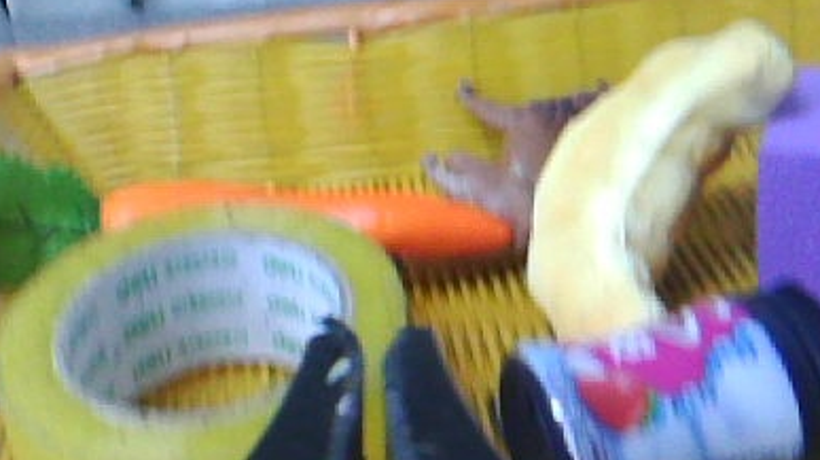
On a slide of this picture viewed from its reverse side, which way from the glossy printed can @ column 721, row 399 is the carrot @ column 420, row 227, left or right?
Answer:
right
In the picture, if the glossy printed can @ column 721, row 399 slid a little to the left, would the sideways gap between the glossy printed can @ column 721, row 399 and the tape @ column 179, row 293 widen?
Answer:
no
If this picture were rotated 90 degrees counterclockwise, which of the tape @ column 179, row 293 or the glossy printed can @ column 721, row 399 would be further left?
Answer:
the tape
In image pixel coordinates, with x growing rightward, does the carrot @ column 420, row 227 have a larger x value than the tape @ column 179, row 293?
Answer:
yes
